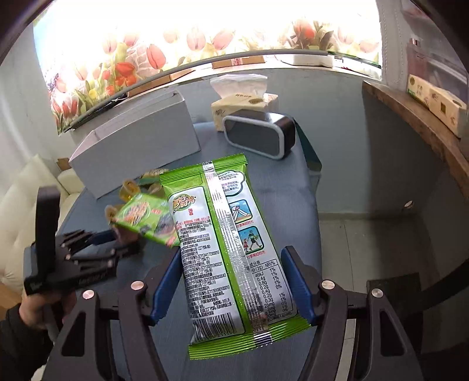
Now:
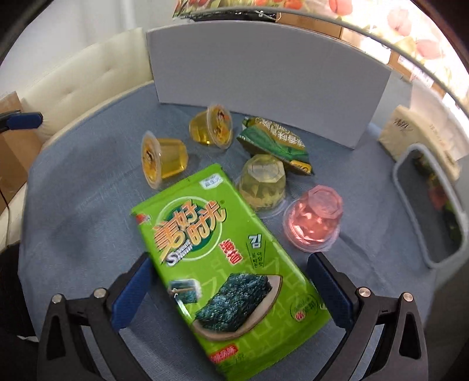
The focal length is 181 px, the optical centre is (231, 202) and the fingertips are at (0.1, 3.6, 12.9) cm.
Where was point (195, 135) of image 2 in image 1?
[125, 199]
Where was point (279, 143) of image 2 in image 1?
[156, 176]
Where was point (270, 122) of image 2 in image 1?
[149, 171]
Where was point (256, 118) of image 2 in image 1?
[142, 174]
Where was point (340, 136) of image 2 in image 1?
[188, 150]
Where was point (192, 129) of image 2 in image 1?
[122, 198]
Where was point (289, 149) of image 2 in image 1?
[161, 176]
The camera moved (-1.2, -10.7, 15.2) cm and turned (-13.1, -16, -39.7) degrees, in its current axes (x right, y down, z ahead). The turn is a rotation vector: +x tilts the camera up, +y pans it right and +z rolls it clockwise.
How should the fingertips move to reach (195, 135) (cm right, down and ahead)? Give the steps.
Same point in image 1: (125, 199)
Lens distortion: too large to triangulate
Estimated depth ≈ 16.6 cm
Right of the camera ≈ -3.5 cm
Down from the camera ≈ -6.6 cm
From the fingertips = (right, down, depth) - fingertips = (-3.5, -6.6, 16.6) - (0.1, 3.6, 12.9) = (-3.6, -10.2, 3.7) cm
Between the fingers? no
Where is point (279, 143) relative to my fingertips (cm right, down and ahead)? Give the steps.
Same point in image 1: (156, 176)
Lens distortion: too large to triangulate
Estimated depth ≈ 13.7 cm
Right of the camera ≈ 3.9 cm
Down from the camera ≈ -4.8 cm
From the fingertips = (right, down, depth) - fingertips = (3.9, -4.8, 13.7) - (0.1, 3.6, 12.9) = (3.8, -8.4, 0.8) cm
Between the fingers? no
